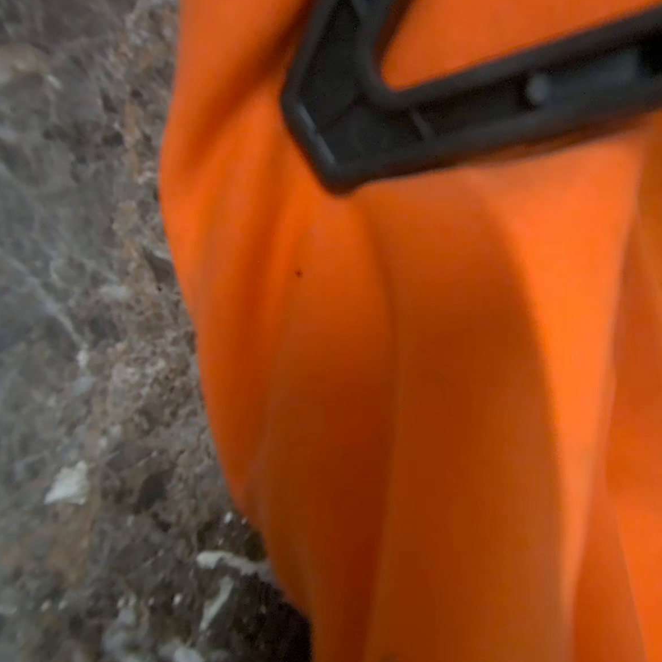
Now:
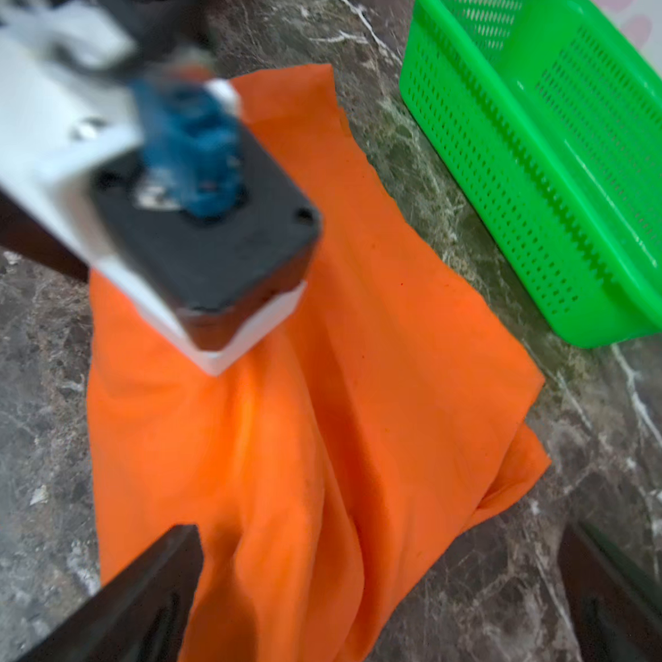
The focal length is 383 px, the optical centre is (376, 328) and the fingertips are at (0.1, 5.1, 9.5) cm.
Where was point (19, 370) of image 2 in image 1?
[69, 174]
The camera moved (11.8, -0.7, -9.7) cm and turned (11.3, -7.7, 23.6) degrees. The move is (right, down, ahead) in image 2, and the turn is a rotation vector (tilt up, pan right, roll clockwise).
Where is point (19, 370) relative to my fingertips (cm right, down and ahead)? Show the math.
Match in image 1: (69, 174)
Lens distortion: small
Corrected for the turn = (69, 174) rotated by (-11.3, 7.7, -23.6) degrees = (135, 372)
Parallax in x = 135 - 19 = 116 px
Pixels from centre = 135 - 376 = -241 px
Depth = (focal length · move right - pixels from centre · move ahead) / parallax = (383 · 11.8 - (-241) · (-9.7)) / 116 = (4519.4 - 2337.7) / 116 = 2181.7 / 116 = 18.8 cm
Right of the camera ≈ -17.7 cm
Down from the camera ≈ 1.9 cm
From the fingertips = (right, down, depth) - fingertips = (-17.7, 1.9, 18.8) - (0.1, 5.1, 9.5) = (-17.8, -3.2, 9.3) cm
Between the fingers? no
